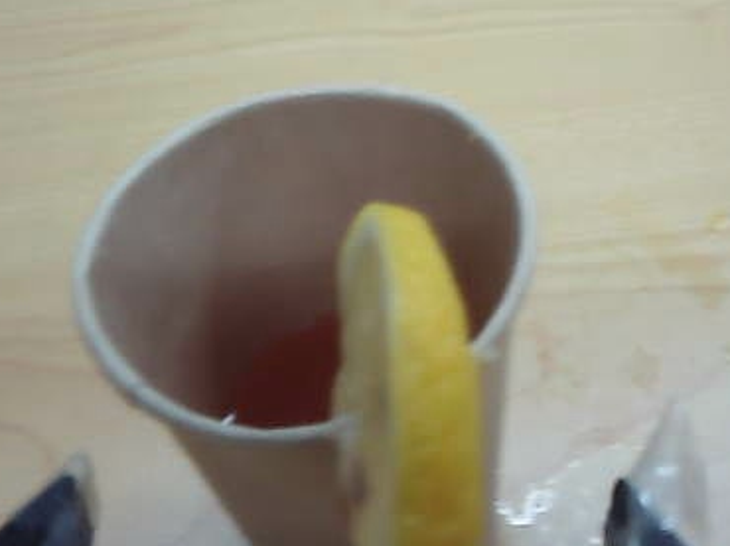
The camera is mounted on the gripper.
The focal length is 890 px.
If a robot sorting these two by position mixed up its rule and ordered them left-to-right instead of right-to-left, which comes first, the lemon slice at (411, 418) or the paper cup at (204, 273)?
The paper cup
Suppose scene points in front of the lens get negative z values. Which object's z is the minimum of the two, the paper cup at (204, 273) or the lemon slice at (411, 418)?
The paper cup
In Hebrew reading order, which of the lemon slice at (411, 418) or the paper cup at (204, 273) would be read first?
The lemon slice
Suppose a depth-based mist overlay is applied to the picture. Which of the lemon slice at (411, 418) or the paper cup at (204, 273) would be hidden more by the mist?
The paper cup
